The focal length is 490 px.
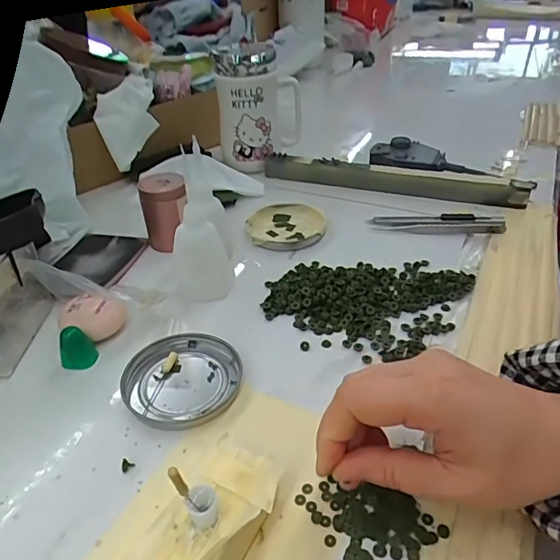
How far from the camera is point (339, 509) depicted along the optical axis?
0.842 feet

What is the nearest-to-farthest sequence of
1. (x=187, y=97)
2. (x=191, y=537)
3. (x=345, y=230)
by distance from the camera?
(x=191, y=537) → (x=345, y=230) → (x=187, y=97)

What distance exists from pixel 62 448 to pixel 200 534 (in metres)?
0.12

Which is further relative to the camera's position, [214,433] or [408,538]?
[214,433]

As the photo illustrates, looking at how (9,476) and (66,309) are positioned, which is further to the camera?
(66,309)

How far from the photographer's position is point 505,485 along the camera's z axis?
21.4 centimetres

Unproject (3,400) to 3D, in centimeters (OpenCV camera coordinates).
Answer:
(-18.8, 8.2, 32.9)

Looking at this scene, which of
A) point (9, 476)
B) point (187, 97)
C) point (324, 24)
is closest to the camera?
point (9, 476)

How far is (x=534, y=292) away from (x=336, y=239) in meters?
0.18

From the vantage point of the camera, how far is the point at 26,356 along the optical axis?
0.36 meters

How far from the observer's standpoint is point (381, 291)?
0.40 meters

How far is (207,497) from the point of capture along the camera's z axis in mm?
218

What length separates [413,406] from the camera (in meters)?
0.21

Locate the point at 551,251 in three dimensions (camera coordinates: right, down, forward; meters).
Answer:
(0.249, -0.026, 0.446)

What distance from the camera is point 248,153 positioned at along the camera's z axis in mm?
595

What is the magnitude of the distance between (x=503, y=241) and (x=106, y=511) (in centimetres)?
39.6

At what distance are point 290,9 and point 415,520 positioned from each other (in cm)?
103.3

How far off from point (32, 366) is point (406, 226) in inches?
14.07

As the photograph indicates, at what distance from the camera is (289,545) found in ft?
0.80

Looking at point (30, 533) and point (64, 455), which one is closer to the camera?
point (30, 533)

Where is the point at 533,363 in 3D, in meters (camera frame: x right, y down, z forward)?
(0.139, 0.046, 0.267)

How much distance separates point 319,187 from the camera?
0.58 meters

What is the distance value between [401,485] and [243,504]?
0.07 meters
